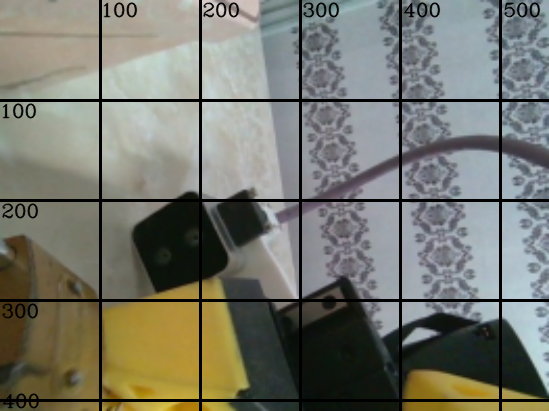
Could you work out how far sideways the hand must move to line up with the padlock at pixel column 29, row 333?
Roughly 3.4 cm left for the padlock at pixel column 29, row 333.
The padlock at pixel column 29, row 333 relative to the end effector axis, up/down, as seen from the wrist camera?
Looks like 2.9 cm up.
